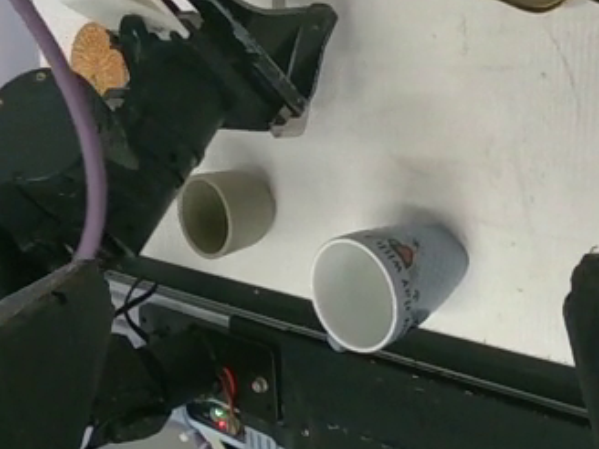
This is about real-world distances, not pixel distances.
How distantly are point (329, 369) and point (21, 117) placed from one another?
344 mm

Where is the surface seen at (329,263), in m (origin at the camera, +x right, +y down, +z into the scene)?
(0.019, 0.023, 0.476)

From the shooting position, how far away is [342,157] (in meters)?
0.57

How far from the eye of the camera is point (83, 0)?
397mm

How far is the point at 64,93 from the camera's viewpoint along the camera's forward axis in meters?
0.36

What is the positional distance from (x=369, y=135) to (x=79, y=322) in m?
0.43

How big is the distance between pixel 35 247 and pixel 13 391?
0.30 meters

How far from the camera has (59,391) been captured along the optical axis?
0.13 metres

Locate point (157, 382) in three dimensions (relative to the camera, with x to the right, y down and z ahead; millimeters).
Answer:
(-120, 134, 692)

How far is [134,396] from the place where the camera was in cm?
66.6

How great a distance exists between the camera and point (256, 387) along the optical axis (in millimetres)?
688

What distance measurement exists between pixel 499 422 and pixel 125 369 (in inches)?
12.31

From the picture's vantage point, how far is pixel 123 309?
83.6 cm

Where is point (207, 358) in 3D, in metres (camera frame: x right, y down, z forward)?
(-0.082, 0.119, 0.722)

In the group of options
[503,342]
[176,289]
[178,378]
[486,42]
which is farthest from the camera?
[176,289]

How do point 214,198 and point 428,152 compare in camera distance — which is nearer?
point 428,152

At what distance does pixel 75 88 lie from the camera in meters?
0.36

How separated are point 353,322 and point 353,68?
18.1cm

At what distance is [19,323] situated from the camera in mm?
111

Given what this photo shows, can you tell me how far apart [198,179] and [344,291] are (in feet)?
0.61

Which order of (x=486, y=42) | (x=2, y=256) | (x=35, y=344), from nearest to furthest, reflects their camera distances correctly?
1. (x=35, y=344)
2. (x=2, y=256)
3. (x=486, y=42)

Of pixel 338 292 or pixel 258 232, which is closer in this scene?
pixel 338 292

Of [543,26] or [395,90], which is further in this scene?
[395,90]
